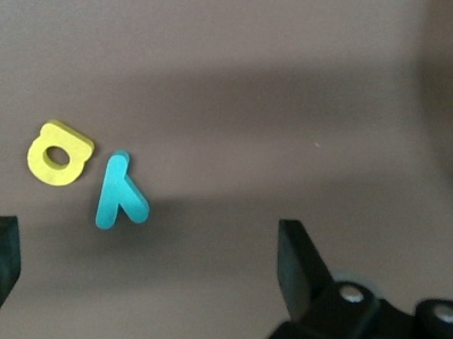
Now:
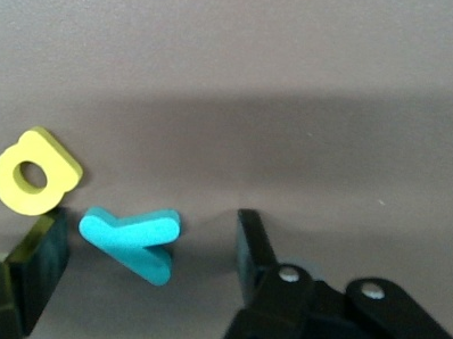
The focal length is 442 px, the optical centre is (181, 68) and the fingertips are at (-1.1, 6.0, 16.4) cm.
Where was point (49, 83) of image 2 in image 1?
[57, 75]
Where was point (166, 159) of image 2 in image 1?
[154, 128]
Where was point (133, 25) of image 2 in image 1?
[117, 23]
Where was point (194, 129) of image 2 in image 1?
[171, 102]
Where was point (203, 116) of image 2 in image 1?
[177, 91]
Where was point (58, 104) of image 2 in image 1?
[65, 88]
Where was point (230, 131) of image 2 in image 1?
[199, 101]
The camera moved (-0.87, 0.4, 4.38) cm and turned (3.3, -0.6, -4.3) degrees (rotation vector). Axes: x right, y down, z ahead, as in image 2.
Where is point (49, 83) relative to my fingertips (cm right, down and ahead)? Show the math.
In image 1: (57, 75)
Lens distortion: small, but there's too little parallax to triangulate reliably
Estimated depth ≈ 14.8 cm
Right of the camera = (x − centre x) × depth / focal length = (49 − 181) × 14.8 / 442 = -4.4 cm
Down from the camera = (y − centre y) × depth / focal length = (83 − 68) × 14.8 / 442 = 0.5 cm
Offset = (right, down, depth) − fingertips = (-4.4, 0.5, 14.8) − (-1.1, 6.0, 16.4) = (-3.3, -5.5, -1.6) cm
Would the fingertips close on that exact spot? no
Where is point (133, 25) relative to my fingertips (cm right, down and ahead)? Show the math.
In image 1: (117, 23)
Lens distortion: small
Corrected for the turn = (117, 23) rotated by (-3.3, 0.6, 4.3) degrees = (125, 44)
Disparity in y = 44 − 25 = 19 px
Pixels from centre = 44 − 68 = -24 px
Depth = (focal length × move down − pixels from centre × move ahead) / disparity = (442 × 0.4 − (-24) × 4.38) / 19 = (176.8 − (-105.12)) / 19 = 281.92 / 19 = 14.8 cm
Right of the camera = (x − centre x) × depth / focal length = (133 − 181) × 14.8 / 442 = -1.6 cm
Down from the camera = (y − centre y) × depth / focal length = (25 − 68) × 14.8 / 442 = -1.4 cm
Offset = (right, down, depth) − fingertips = (-1.6, -1.4, 14.8) − (-1.1, 6.0, 16.4) = (-0.5, -7.4, -1.6) cm
Would the fingertips close on that exact spot? no
